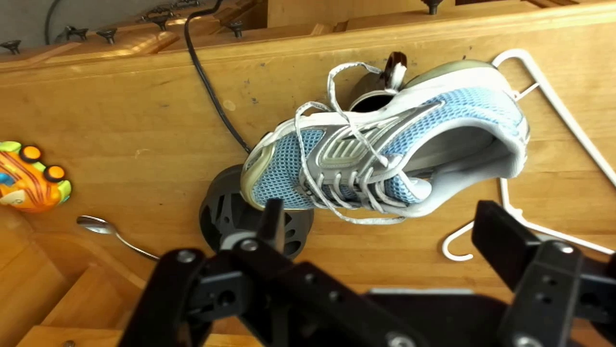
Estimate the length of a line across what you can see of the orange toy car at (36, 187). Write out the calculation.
Actual span ≈ 10.5 cm
Opposite edges: (36, 147), (36, 212)
Span in the image = 212 - 147 = 65 px
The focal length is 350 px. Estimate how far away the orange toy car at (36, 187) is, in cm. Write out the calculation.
Depth = focal length × actual span / span in the image = 350 × 10.5 / 65 = 56.5 cm
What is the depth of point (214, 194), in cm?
49.4
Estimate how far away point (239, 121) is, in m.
0.481
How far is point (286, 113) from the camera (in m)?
0.464
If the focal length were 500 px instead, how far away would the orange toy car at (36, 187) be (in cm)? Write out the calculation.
Depth = focal length × actual span / span in the image = 500 × 10.5 / 65 = 80.8 cm
